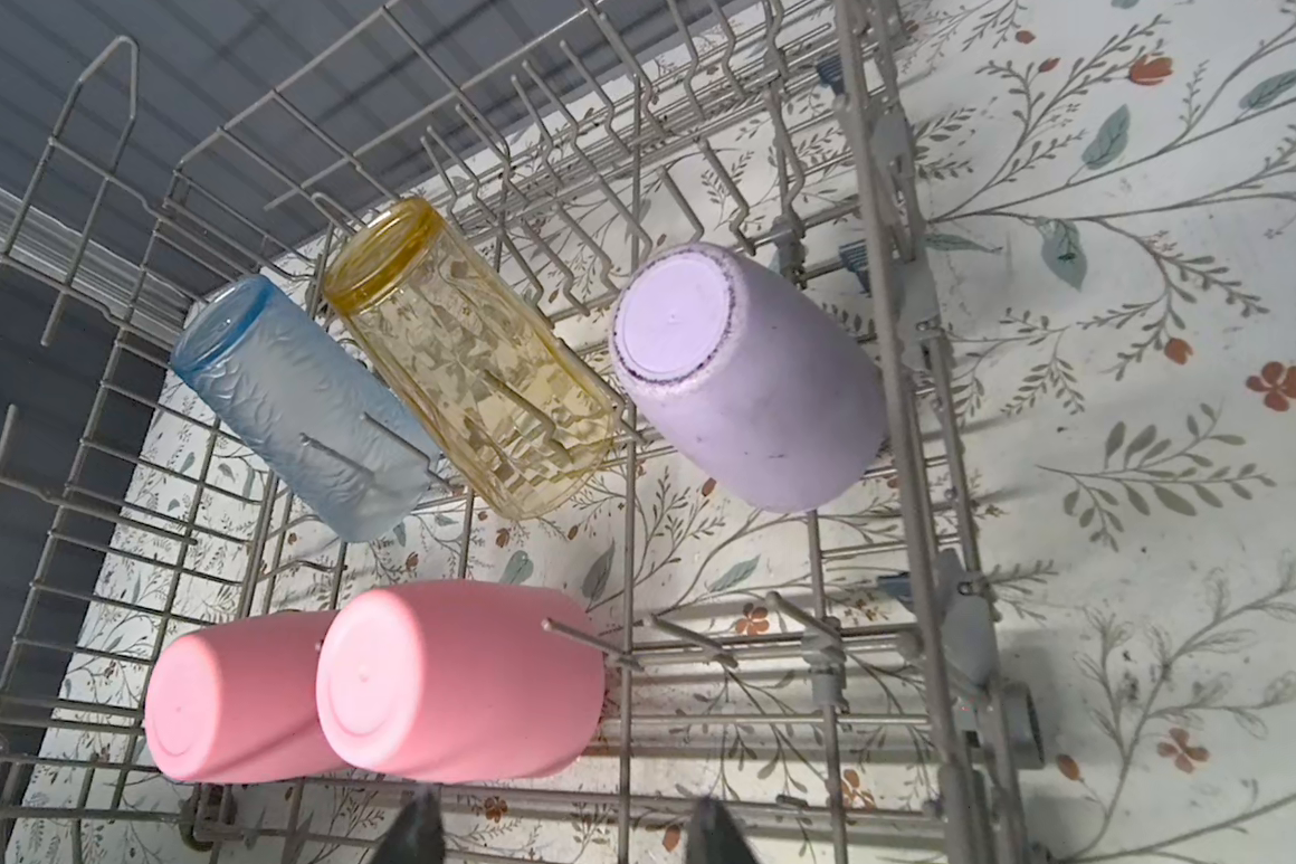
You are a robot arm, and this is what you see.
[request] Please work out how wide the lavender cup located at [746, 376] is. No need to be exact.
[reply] 65 millimeters.
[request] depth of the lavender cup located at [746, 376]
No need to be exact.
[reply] 237 millimeters.
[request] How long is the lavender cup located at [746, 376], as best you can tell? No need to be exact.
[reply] 112 millimeters.
